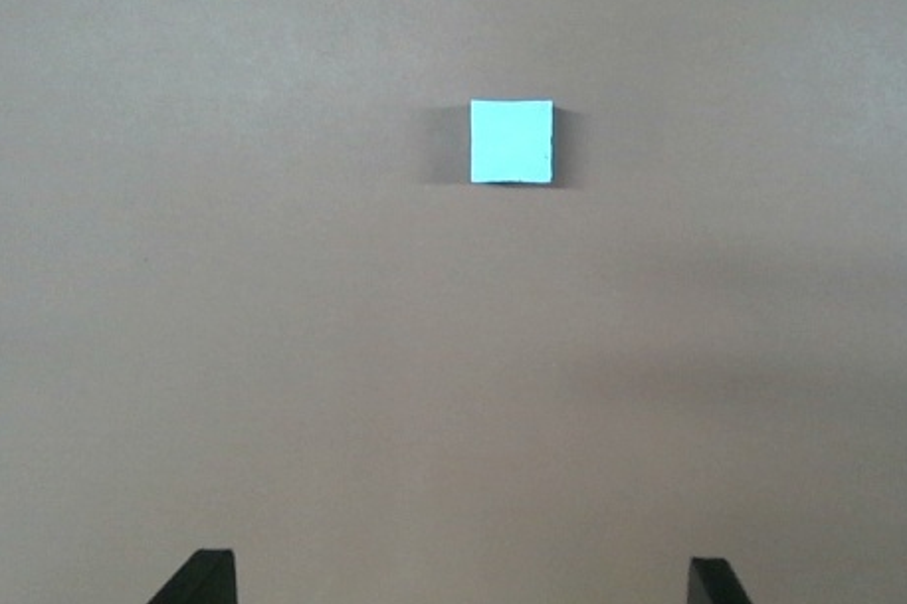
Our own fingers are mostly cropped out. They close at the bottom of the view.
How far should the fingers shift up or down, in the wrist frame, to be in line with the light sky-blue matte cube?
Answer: 16 cm up
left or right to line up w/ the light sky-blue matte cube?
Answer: Right
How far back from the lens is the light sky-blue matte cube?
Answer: Approximately 56 cm
